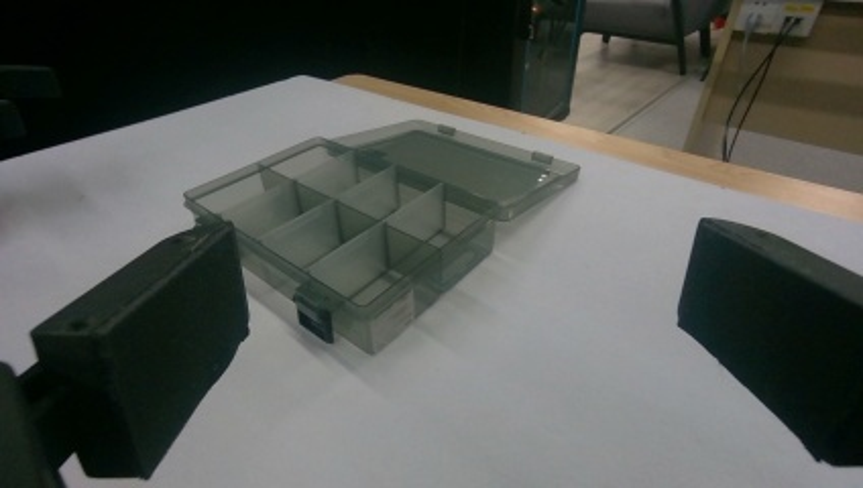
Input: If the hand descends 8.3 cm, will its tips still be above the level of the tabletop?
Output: yes
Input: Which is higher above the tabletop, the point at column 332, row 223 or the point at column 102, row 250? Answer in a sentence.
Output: The point at column 332, row 223 is higher.
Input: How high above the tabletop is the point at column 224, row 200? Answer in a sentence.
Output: Its height is 2.5 cm.
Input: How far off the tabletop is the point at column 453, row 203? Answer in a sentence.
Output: It's 2.6 cm up.
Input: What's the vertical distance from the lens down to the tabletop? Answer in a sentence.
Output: The camera is at 20.2 cm.
